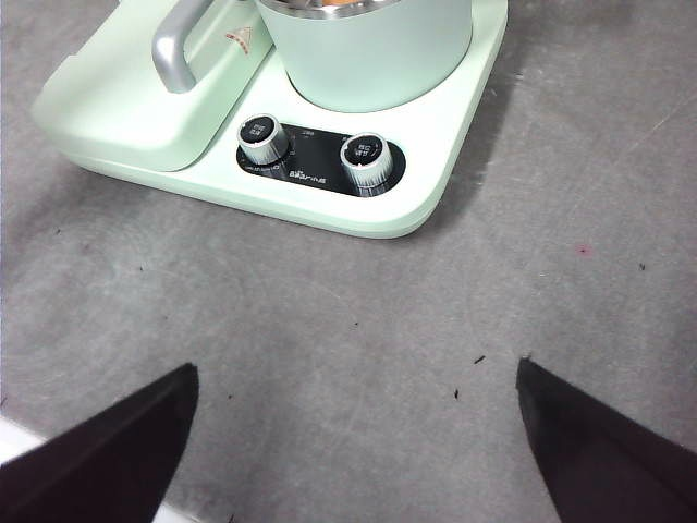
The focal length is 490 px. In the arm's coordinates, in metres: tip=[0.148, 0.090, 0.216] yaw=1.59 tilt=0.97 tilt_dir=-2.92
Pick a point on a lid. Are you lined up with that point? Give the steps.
Lid: at (107, 108)
Where the gripper would land if it went straight down: (452, 493)
Offset right in the picture ~ -0.232 m
Offset up in the picture ~ 0.270 m
Picture right, in the arm's axes = (cos(yaw), sin(yaw)) = (cos(1.59), sin(1.59)) = (-0.019, 1.000)
Picture up, in the arm's axes = (-sin(yaw), cos(yaw)) = (-1.000, -0.019)
Move = offset right * picture right + offset up * picture up = -0.232 * (-0.019, 1.000) + 0.270 * (-1.000, -0.019) = (-0.266, -0.237) m
Target = tip + move = (0.148, 0.090) + (-0.266, -0.237) = (-0.118, -0.147) m
Length of the move = sqrt((-0.266)**2 + (-0.237)**2) = 0.356 m
Lined up (within 0.02 m)? 0.356 >= 0.02, so no
